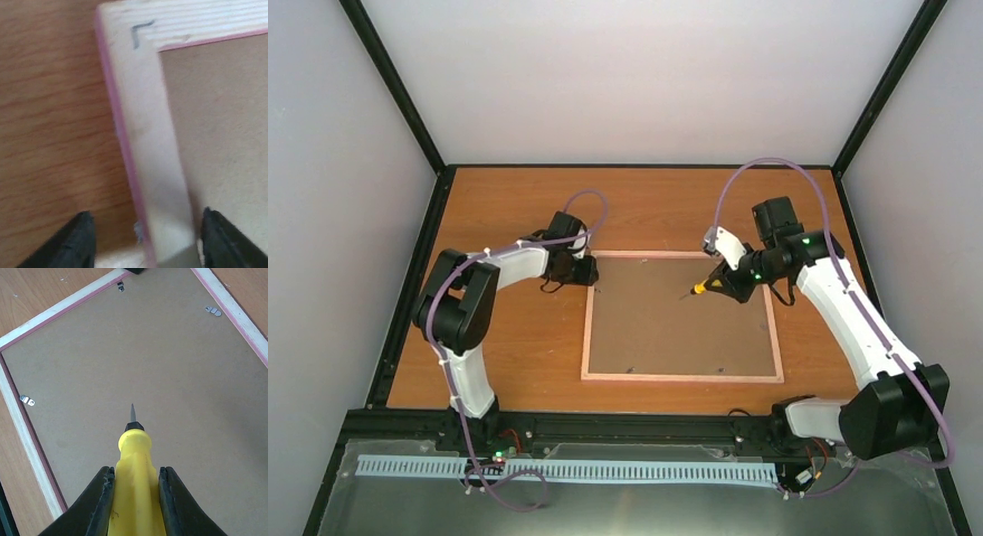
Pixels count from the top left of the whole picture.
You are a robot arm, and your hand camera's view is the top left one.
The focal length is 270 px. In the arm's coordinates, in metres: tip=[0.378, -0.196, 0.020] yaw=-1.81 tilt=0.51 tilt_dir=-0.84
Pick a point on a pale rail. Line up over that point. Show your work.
Pale rail: at (147, 121)
Going straight down, the gripper lands at: (148, 228)
Offset right in the picture: about -0.003 m
Offset up in the picture: about 0.037 m
Picture right, in the arm's axes = (cos(yaw), sin(yaw)) = (cos(-1.81), sin(-1.81)) = (-0.237, -0.972)
Picture up, in the arm's axes = (-sin(yaw), cos(yaw)) = (0.972, -0.237)
Move = offset right * picture right + offset up * picture up = -0.003 * (-0.237, -0.972) + 0.037 * (0.972, -0.237) = (0.037, -0.006) m
Goal = tip + move = (0.378, -0.196) + (0.037, -0.006) = (0.415, -0.202) m
Distance to move = sqrt(0.037^2 + (-0.006)^2) = 0.037 m
Lined up before the move (within 0.02 m)? 0.037 >= 0.02, so no
